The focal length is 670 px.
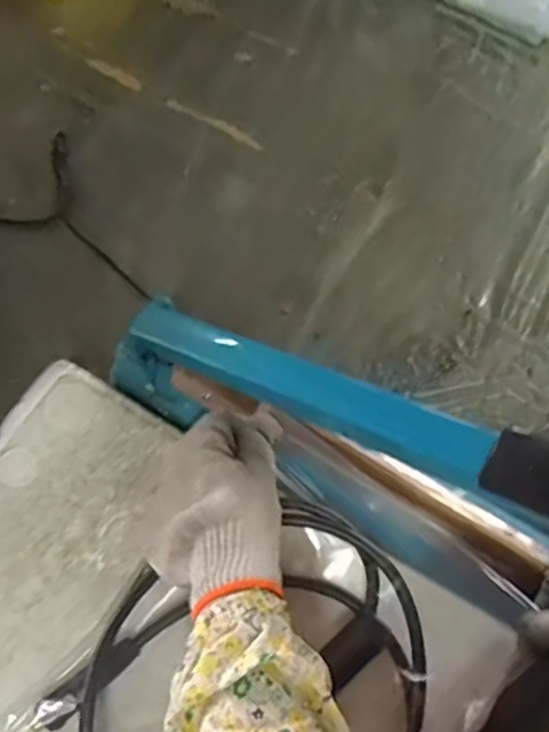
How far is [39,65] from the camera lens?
0.72 m

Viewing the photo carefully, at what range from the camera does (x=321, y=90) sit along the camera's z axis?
0.72 metres

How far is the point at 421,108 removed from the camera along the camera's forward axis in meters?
0.72

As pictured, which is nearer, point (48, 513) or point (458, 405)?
point (48, 513)

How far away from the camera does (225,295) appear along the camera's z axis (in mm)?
623

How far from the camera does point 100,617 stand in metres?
0.44

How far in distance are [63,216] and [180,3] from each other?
0.927 ft

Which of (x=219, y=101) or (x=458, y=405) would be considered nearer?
(x=458, y=405)

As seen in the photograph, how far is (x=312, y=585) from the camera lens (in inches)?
17.57

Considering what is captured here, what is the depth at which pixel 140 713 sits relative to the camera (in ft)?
1.38

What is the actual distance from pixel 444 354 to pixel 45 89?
1.526 feet

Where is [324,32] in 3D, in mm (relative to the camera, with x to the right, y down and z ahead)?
(52, -338, 750)

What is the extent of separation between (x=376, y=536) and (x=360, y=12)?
56.9 centimetres

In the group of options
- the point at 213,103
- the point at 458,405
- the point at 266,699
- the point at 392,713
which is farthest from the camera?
the point at 213,103

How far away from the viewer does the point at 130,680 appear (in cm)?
42.9

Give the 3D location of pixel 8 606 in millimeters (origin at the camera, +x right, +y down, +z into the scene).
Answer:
(-184, 167, 447)

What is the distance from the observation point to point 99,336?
58.8 cm

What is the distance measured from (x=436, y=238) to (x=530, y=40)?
272 mm

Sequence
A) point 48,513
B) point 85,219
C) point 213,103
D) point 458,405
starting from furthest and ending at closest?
point 213,103 > point 85,219 > point 458,405 > point 48,513

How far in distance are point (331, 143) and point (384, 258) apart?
0.14 metres

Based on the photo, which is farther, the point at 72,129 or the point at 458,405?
the point at 72,129

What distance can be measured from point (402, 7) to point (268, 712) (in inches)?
28.36

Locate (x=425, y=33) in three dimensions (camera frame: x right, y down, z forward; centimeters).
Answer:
(15.8, -34.2, 76.0)
